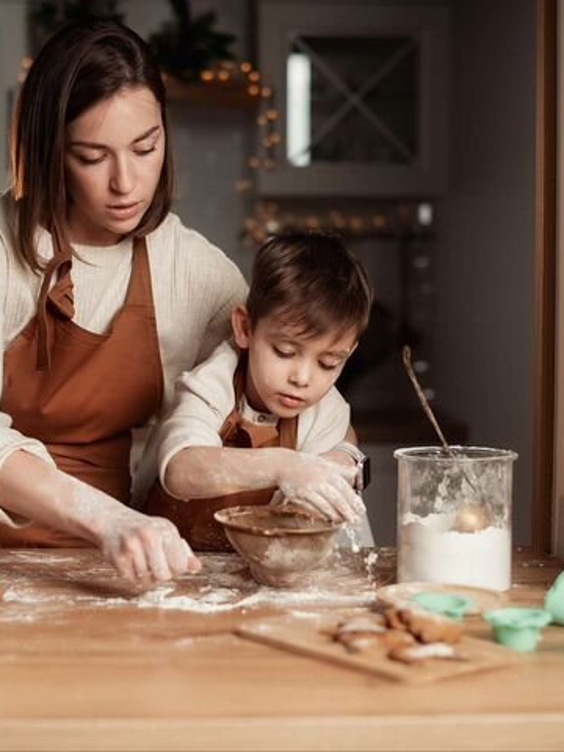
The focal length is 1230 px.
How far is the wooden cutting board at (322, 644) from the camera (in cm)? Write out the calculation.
Opposite edges: (236, 624), (514, 662)
Physical size parallel to the image plane ≈ 28.5 cm
Apparent size = √((514 − 236)² + (662 − 624)²) = 281 px
Depth = focal length × physical size ÷ apparent size = 1230 × 28.5 ÷ 281 = 124.8 cm
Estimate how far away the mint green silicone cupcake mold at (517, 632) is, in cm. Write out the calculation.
Opposite edges: (483, 618), (551, 618)
Physical size parallel to the image plane ≈ 7.1 cm
Apparent size = 551 − 483 = 68 px
Depth = focal length × physical size ÷ apparent size = 1230 × 7.1 ÷ 68 = 128.4 cm
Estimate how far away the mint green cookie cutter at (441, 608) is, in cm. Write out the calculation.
Opposite edges: (414, 596), (469, 611)
Physical size parallel to the image plane ≈ 6.4 cm
Apparent size = √((469 − 414)² + (611 − 596)²) = 57 px
Depth = focal length × physical size ÷ apparent size = 1230 × 6.4 ÷ 57 = 138.1 cm
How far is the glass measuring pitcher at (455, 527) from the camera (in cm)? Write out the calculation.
Opposite edges: (455, 446), (455, 585)
Physical size parallel to the image plane ≈ 17.3 cm
Apparent size = 585 − 446 = 139 px
Depth = focal length × physical size ÷ apparent size = 1230 × 17.3 ÷ 139 = 153.1 cm
